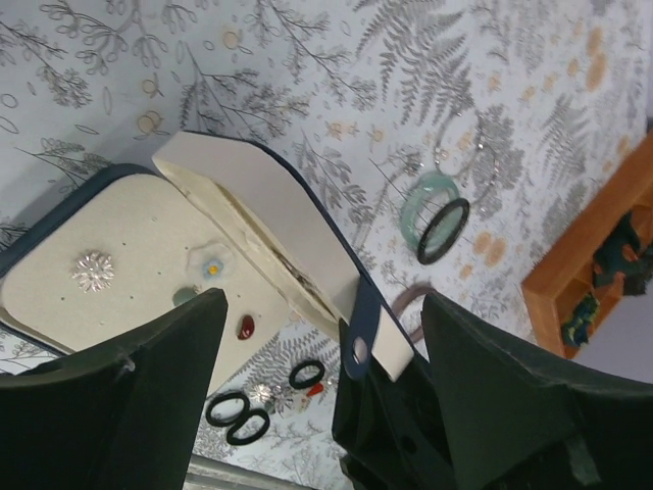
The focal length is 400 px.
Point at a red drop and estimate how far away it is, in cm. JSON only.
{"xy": [246, 332], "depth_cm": 27.5}
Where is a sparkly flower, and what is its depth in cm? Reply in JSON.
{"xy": [94, 267], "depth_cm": 20.6}
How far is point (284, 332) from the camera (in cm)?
34.8
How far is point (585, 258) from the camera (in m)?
0.546
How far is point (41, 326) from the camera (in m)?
0.205
